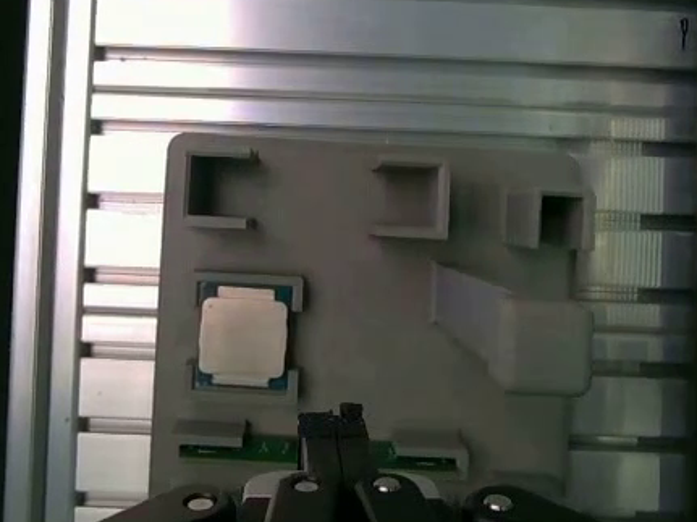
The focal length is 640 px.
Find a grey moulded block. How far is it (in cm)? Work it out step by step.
Position in the image: (532, 345)
Endpoints: (496, 380), (519, 297)
Size in pixels = √((519 - 496)² + (380 - 297)²) = 86 px
True size ≈ 2.7 cm
Depth = focal length · true size / size in pixels = 640 · 2.7 / 86 = 20.1 cm
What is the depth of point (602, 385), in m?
0.341
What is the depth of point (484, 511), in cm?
10.6
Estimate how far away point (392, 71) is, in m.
0.347
